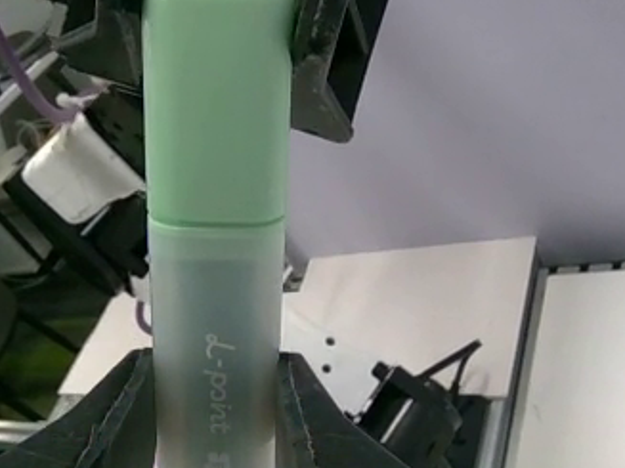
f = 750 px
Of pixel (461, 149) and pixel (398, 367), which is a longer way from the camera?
pixel (461, 149)
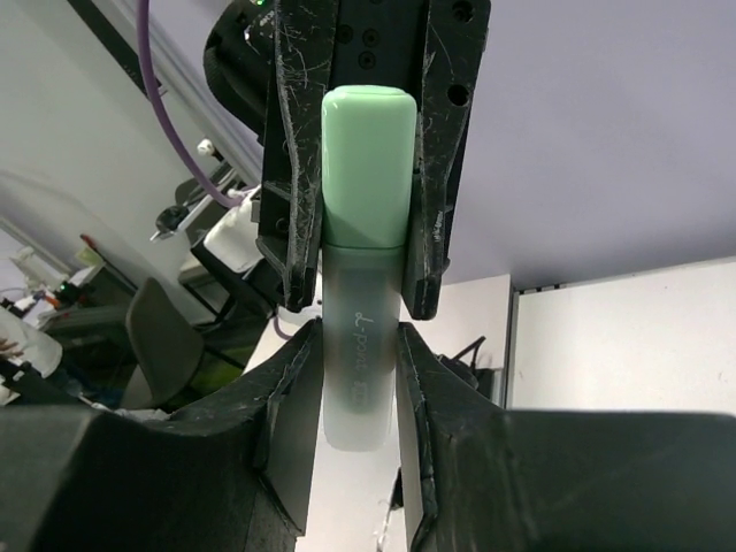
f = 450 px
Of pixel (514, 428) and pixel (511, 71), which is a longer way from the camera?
pixel (511, 71)
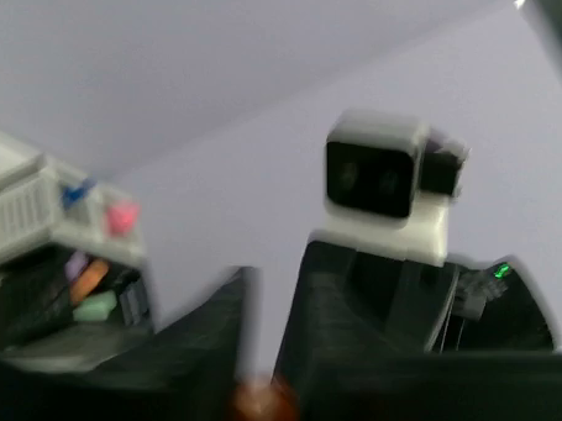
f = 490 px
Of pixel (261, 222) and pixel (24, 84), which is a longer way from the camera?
pixel (261, 222)
